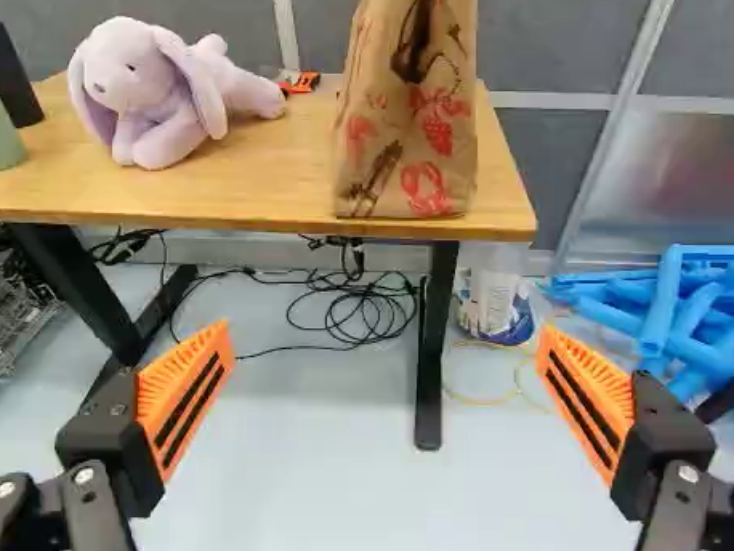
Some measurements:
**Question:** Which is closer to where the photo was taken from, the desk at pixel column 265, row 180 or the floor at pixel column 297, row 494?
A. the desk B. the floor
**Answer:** A. the desk

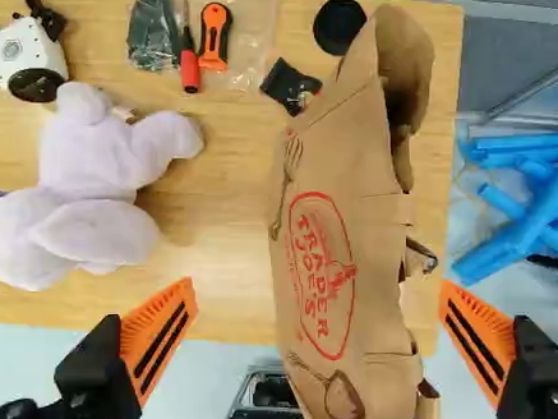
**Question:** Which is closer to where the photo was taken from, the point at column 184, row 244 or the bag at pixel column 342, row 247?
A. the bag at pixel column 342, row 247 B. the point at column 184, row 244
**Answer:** A. the bag at pixel column 342, row 247

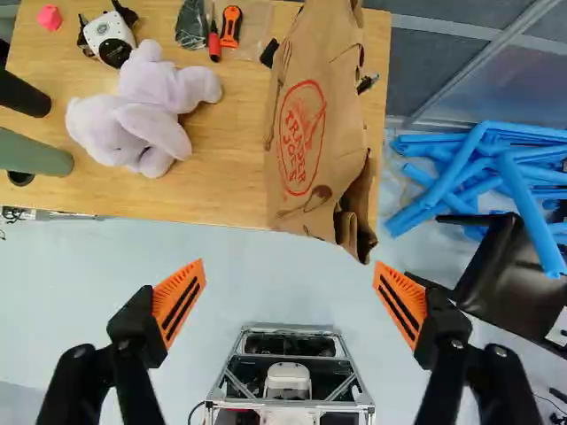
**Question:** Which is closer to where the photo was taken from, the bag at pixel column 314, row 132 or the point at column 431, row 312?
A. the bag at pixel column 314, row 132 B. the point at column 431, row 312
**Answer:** B. the point at column 431, row 312

